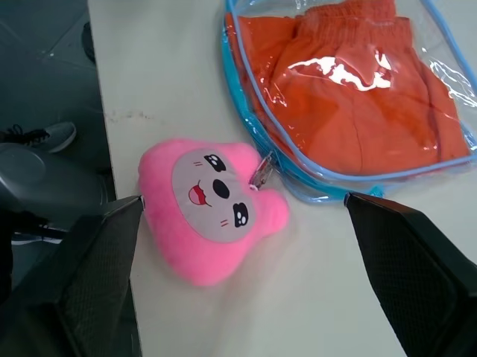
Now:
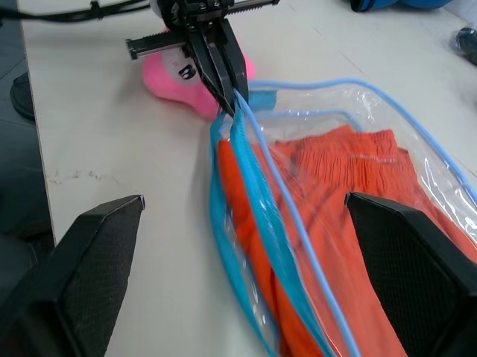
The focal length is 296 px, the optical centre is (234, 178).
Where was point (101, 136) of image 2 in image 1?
[150, 80]
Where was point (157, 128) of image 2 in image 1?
[200, 72]
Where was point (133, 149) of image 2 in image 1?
[178, 92]
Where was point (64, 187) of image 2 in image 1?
[120, 125]
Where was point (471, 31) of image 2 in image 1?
out of view
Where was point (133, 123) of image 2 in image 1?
[178, 67]
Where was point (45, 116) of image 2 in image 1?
[103, 61]
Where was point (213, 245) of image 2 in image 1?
hidden
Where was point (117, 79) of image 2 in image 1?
[165, 24]
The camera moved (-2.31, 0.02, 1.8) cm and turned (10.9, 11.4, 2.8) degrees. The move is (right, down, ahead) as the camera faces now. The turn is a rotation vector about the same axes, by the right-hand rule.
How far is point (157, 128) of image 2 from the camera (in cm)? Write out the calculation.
Match in image 1: (200, 72)
Lens distortion: small
Without the rotation = (200, 72) rotated by (-10.9, -11.4, -2.8) degrees = (137, 132)
Parallax in x = 137 - 157 = -20 px
Pixels from centre = 137 - 234 = -97 px
Depth = (focal length * move right - pixels from centre * move ahead) / parallax = (296 * (-2.31) - (-97) * 1.8) / (-20) = (-683.76 - (-174.6)) / (-20) = -509.16 / (-20) = 25.5 cm
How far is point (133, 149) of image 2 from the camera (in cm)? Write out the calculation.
Match in image 1: (178, 92)
Lens distortion: small
Without the rotation = (178, 92) rotated by (-10.9, -11.4, -2.8) degrees = (114, 152)
Parallax in x = 114 - 133 = -19 px
Pixels from centre = 114 - 234 = -120 px
Depth = (focal length * move right - pixels from centre * move ahead) / parallax = (296 * (-2.31) - (-120) * 1.8) / (-19) = (-683.76 - (-216)) / (-19) = -467.76 / (-19) = 24.6 cm
